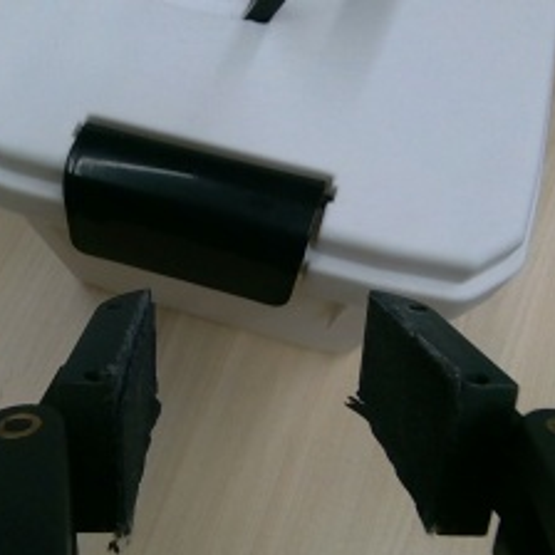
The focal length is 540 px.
length of the black latch at pixel (204, 216) (centimetres) = 6.6
the black latch at pixel (204, 216) - width (centimetres) = 3.6
the black latch at pixel (204, 216) camera range (centimetres) = 14.0
